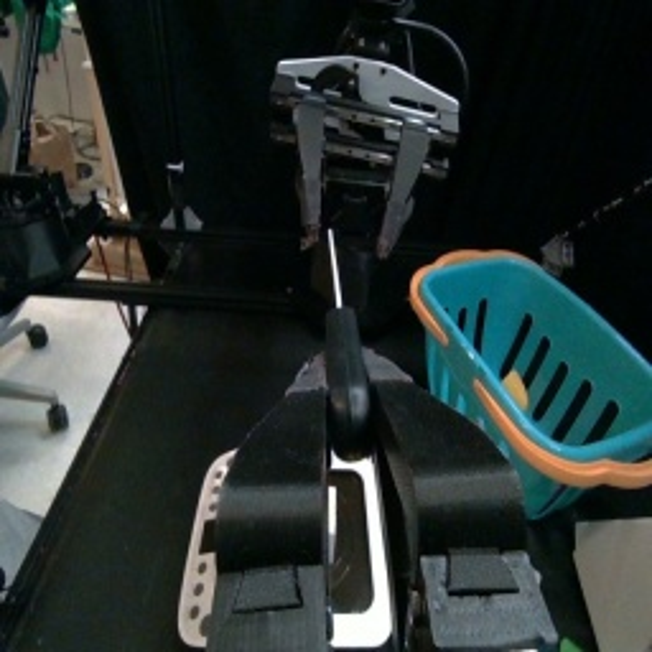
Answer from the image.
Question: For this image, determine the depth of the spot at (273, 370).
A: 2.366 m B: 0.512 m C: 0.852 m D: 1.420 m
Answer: B

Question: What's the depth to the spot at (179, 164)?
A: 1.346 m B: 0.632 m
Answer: B

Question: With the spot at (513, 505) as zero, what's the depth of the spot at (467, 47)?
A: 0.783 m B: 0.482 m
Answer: B

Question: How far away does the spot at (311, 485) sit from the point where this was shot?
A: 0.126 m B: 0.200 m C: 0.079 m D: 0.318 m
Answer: C

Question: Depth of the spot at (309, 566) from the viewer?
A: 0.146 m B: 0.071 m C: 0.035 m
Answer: B

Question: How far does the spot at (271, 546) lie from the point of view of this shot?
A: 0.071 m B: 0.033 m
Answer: A

